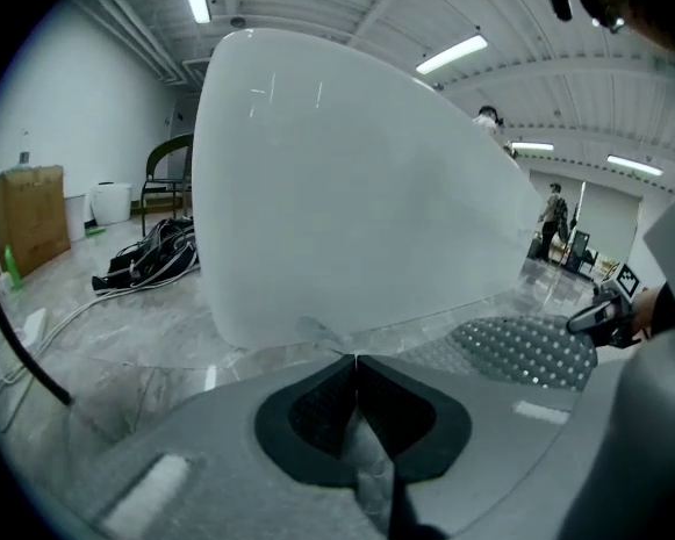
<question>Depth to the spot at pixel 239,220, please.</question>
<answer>About 24.9 centimeters.</answer>
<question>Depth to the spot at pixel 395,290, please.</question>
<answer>About 40.7 centimeters.</answer>
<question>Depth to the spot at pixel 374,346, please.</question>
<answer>About 38.2 centimeters.</answer>
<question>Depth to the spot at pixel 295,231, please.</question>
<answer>About 28.3 centimeters.</answer>
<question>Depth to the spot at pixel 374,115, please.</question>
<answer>About 22.6 centimeters.</answer>
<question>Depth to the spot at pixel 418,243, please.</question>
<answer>About 37.3 centimeters.</answer>
